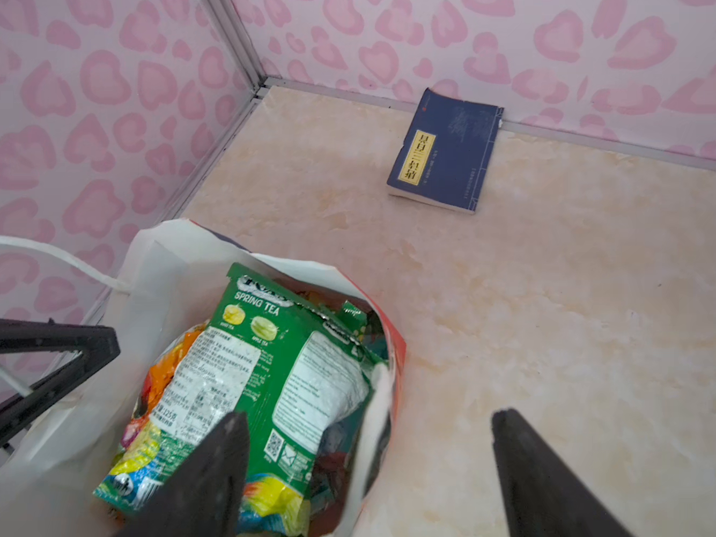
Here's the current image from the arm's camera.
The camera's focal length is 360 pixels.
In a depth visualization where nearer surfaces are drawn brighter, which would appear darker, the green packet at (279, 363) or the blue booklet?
the blue booklet

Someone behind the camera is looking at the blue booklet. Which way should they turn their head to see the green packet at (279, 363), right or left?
left

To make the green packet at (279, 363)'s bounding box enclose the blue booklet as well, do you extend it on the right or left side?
right

